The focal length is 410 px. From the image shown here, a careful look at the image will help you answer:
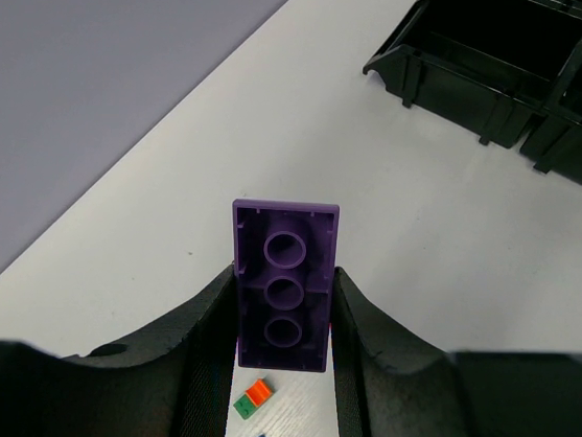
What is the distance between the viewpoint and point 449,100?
39.9cm

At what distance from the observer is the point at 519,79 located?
0.435 meters

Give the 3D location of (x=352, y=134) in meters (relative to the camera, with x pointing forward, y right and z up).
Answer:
(0.438, 0.066, 0.090)

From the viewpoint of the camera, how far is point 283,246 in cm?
13.2

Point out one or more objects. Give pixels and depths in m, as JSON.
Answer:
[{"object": "purple lego", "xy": [285, 297], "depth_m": 0.132}, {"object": "tray", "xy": [470, 76], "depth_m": 0.355}]

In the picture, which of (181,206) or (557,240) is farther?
(181,206)

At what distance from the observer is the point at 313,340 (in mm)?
137

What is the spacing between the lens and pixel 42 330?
397mm

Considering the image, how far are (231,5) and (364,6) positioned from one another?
16.6 centimetres

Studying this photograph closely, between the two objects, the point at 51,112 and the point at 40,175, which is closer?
the point at 51,112

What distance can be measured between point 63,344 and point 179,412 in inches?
15.00

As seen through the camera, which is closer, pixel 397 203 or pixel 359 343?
pixel 359 343

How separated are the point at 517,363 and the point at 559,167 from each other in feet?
1.399

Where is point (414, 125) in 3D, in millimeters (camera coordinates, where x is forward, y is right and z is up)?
(433, 131, 98)

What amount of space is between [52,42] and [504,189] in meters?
0.423

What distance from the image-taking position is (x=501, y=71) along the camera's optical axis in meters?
0.443

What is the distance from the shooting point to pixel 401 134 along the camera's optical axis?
43.1 cm

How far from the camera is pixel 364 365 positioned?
0.070m
